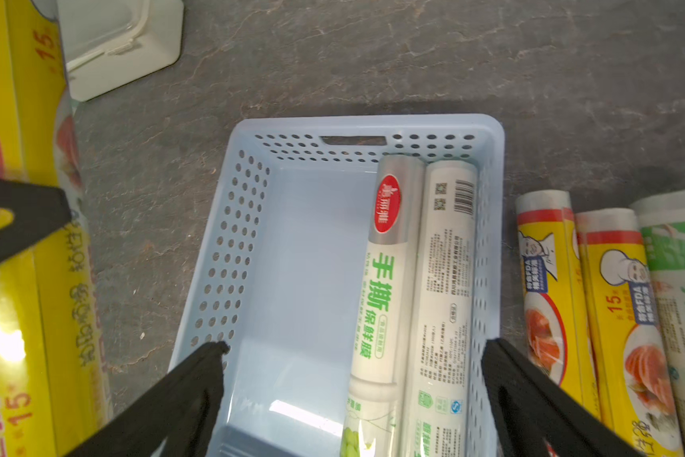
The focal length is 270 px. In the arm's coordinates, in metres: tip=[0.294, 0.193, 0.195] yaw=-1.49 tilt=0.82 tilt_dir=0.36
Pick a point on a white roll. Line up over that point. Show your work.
White roll: at (440, 328)
Where the gripper would land: (400, 330)
Offset right in the image ≈ 0.032 m
Offset up in the image ≈ 0.003 m
Image right, in the arm's axes = (cos(yaw), sin(yaw)) = (cos(-1.49), sin(-1.49)) = (0.081, -0.997)
Image up, in the arm's axes = (-sin(yaw), cos(yaw)) = (0.997, 0.081)
Move = offset right × image right + offset up × image up = 0.032 × (0.081, -0.997) + 0.003 × (0.997, 0.081) = (0.006, -0.032) m
Target = tip + move = (0.294, 0.193) + (0.006, -0.032) = (0.300, 0.161) m
Distance to move = √(0.006² + (-0.032)²) = 0.033 m
Already lined up (within 0.02 m)? 0.033 ≥ 0.02, so no
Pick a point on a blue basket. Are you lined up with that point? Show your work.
Blue basket: at (273, 299)
Where the gripper would land: (400, 330)
Offset right in the image ≈ -0.151 m
Offset up in the image ≈ 0.023 m
Image right, in the arm's axes = (cos(yaw), sin(yaw)) = (cos(-1.49), sin(-1.49)) = (0.081, -0.997)
Image up, in the arm's axes = (-sin(yaw), cos(yaw)) = (0.997, 0.081)
Move = offset right × image right + offset up × image up = -0.151 × (0.081, -0.997) + 0.023 × (0.997, 0.081) = (0.011, 0.152) m
Target = tip + move = (0.294, 0.193) + (0.011, 0.152) = (0.305, 0.345) m
Distance to move = √(0.011² + 0.152²) = 0.152 m
Lined up (within 0.02 m)? 0.152 ≥ 0.02, so no
